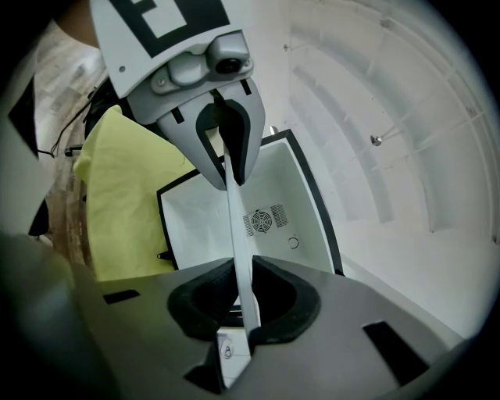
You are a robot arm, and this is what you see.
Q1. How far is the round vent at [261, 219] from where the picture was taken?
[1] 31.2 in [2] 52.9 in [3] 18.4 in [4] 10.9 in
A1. [3] 18.4 in

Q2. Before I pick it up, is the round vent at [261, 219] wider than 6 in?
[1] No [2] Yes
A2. [1] No

